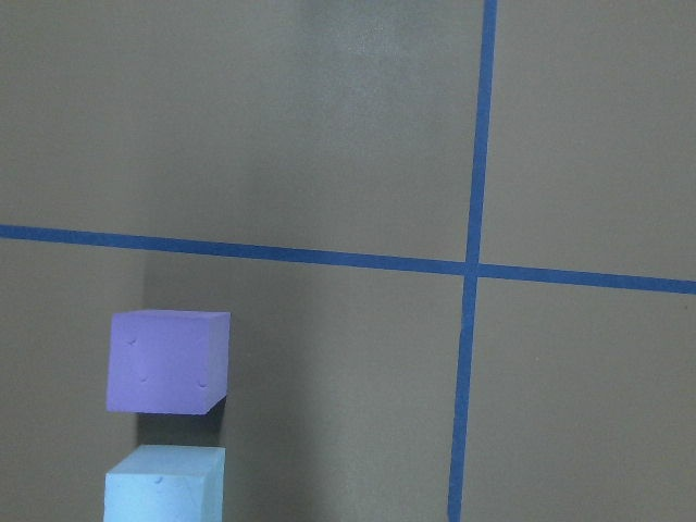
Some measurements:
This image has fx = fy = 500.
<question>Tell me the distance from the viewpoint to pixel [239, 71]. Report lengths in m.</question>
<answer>approximately 0.377 m</answer>
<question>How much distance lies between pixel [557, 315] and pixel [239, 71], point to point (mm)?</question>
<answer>approximately 300 mm</answer>
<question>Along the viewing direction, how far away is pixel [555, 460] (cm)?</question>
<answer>approximately 36.8 cm</answer>
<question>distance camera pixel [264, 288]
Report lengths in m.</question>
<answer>approximately 0.371 m</answer>
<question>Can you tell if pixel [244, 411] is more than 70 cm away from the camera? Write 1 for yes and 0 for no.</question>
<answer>0</answer>
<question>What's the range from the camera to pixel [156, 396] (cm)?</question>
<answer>approximately 30.8 cm</answer>
